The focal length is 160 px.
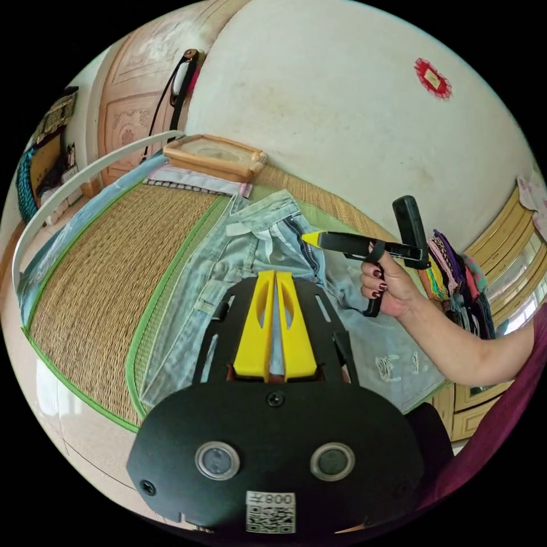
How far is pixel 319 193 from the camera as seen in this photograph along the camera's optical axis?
2.576ft

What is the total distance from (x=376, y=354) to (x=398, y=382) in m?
0.129

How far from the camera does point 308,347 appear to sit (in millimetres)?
70

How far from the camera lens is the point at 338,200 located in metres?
0.839

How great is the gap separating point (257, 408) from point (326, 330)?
0.050m

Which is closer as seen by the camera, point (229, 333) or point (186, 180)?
point (229, 333)

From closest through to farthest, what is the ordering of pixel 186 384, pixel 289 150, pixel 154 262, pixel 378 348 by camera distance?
pixel 186 384 → pixel 154 262 → pixel 378 348 → pixel 289 150

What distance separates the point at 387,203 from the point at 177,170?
1180 mm

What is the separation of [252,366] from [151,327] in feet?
0.796

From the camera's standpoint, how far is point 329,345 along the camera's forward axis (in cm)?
7.0

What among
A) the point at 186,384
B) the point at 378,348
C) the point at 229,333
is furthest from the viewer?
the point at 378,348

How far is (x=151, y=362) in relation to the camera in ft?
0.578

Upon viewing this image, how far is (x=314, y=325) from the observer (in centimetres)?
8.0

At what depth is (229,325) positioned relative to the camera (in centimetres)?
7.9

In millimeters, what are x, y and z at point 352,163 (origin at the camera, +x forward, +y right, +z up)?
(703, 425, 634)

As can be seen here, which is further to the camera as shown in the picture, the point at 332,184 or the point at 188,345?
the point at 332,184

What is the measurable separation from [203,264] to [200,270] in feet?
0.059

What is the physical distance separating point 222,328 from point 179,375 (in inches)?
7.77

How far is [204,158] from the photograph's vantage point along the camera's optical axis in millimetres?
422

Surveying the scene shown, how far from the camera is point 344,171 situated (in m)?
0.751

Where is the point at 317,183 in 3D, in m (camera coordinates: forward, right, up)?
(0.835, 0.237, 0.552)

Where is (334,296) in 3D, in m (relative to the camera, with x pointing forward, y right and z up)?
(0.377, 0.142, -0.046)
